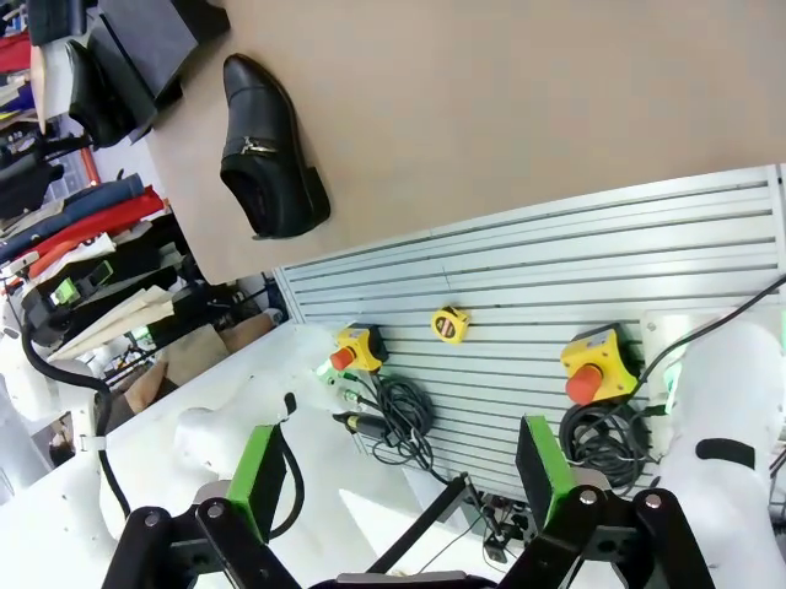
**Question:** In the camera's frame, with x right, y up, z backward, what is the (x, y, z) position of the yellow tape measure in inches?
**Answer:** 3.5, -1.2, -27.8

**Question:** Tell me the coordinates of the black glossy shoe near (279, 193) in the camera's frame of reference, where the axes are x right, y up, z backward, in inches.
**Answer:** -5.4, 5.2, -20.4

